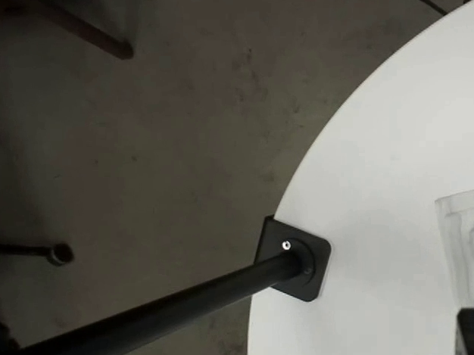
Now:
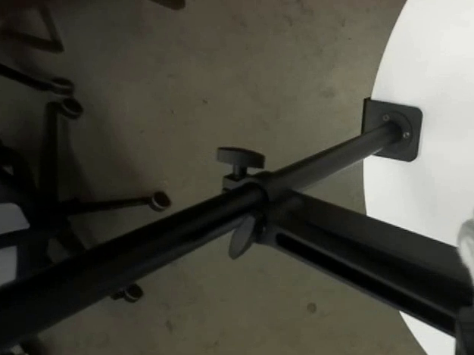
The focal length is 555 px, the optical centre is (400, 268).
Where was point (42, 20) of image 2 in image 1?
out of view
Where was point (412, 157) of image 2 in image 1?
[311, 297]
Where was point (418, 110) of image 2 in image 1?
[325, 243]
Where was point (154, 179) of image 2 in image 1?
[59, 229]
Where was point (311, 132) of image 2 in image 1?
[243, 213]
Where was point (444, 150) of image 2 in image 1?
[351, 294]
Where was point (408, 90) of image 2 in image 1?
[317, 218]
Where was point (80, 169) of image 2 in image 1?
out of view
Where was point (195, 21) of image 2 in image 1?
[140, 75]
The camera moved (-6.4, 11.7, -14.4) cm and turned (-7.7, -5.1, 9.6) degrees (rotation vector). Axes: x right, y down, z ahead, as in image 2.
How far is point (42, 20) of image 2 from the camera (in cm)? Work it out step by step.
In image 1: out of view, so can't triangulate
Estimated depth ≈ 178.7 cm
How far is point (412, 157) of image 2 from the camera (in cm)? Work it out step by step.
In image 1: (311, 297)
Lens distortion: small
Corrected for the turn = (311, 297) rotated by (7.7, 5.1, -9.6) degrees = (361, 233)
Disparity in y = 233 - 157 = 76 px
Pixels from centre = 233 - 268 = -35 px
Depth = (focal length * move down - pixels from centre * move ahead) / disparity = (555 * 11.7 - (-35) * (-14.4)) / 76 = (6493.5 - 504) / 76 = 5989.5 / 76 = 78.8 cm
